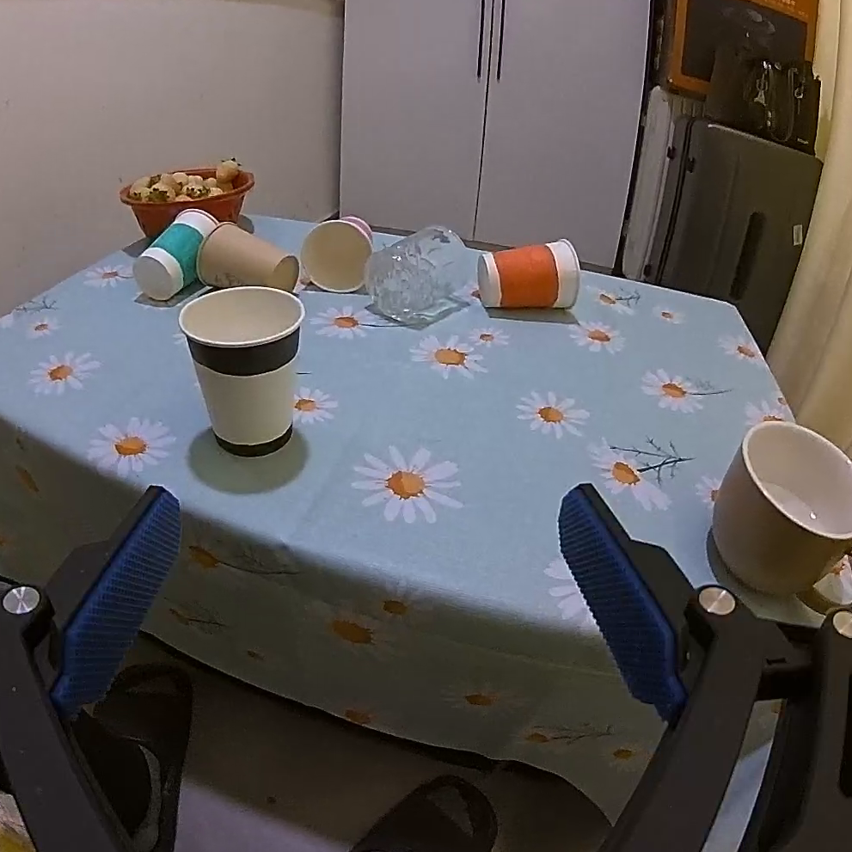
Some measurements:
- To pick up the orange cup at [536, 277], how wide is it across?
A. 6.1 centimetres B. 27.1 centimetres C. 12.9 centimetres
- A
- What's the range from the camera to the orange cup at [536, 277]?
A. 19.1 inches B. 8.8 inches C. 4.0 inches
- A
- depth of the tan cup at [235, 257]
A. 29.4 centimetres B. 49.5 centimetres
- B
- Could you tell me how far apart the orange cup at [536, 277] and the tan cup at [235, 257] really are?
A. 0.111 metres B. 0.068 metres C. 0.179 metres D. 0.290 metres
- D
